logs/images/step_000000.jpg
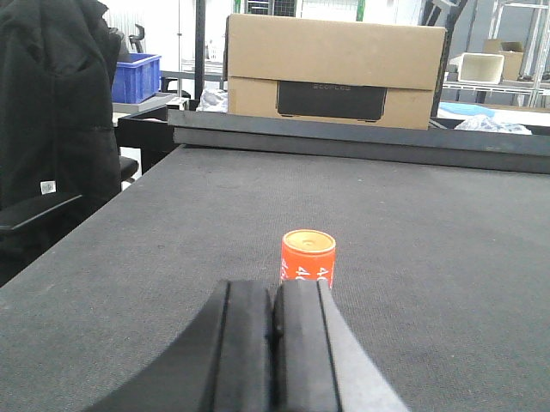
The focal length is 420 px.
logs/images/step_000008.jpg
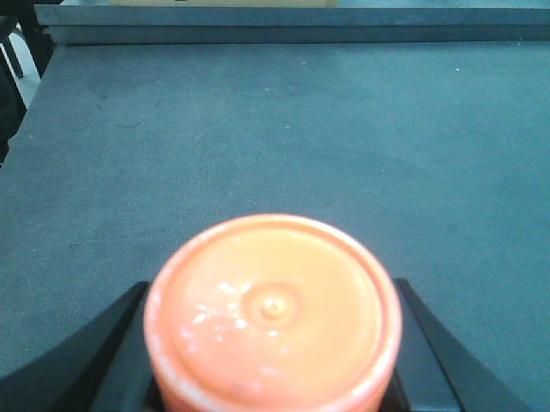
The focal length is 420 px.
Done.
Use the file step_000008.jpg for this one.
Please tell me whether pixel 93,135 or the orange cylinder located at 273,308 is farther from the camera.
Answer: pixel 93,135
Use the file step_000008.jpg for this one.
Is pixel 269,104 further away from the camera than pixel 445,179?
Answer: Yes.
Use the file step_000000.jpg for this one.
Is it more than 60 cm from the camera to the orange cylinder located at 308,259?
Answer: No.
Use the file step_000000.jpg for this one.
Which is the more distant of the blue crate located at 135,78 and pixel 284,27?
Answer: blue crate located at 135,78
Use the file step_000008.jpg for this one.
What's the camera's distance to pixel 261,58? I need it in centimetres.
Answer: 85.2
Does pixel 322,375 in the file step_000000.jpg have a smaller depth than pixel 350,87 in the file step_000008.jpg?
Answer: Yes.
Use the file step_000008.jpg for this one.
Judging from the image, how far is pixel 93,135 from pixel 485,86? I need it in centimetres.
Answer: 72.8
